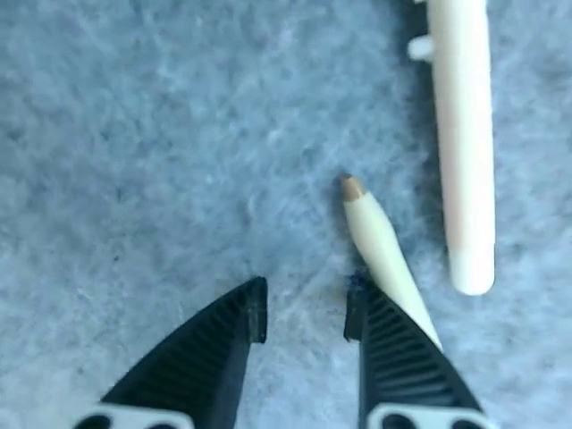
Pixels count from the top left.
Pixel (318, 323) and pixel (281, 110): which is further from the camera?
pixel (318, 323)
From the camera's point of view, is pixel (114, 354) or the thin pen at pixel (375, 236) farther away?
pixel (114, 354)
Give the depth of pixel (6, 259) relative to the camera. Report lengths in mm.
118
Estimate how far from the lens the thicker pen at pixel (464, 144) is. Report lengths in mm.
98
depth from camera for pixel (151, 47)
Report lengths in mm.
96
Camera distance of pixel (527, 154) (mm)?
105
I want to know how far pixel (184, 90) is from the camera. Report lengths in mm.
99
